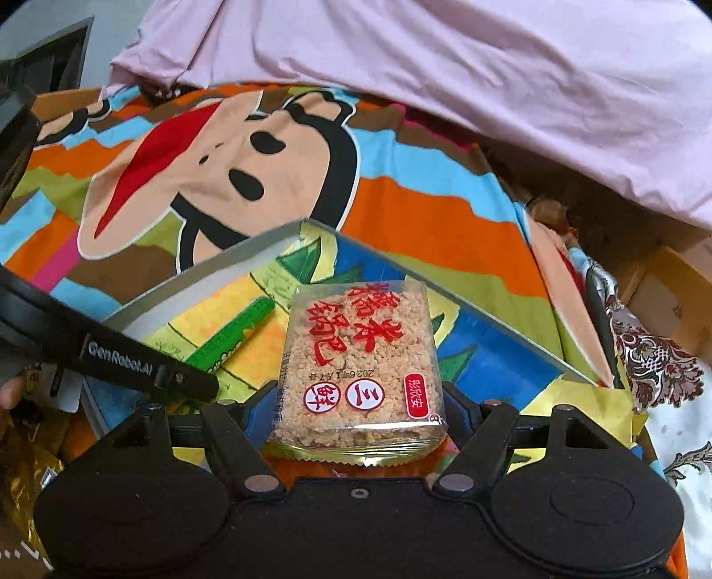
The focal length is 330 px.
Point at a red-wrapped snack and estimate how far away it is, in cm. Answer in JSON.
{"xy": [359, 378], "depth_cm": 12.7}
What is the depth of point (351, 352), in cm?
13.5
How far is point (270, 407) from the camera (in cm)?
11.6
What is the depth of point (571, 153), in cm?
34.4
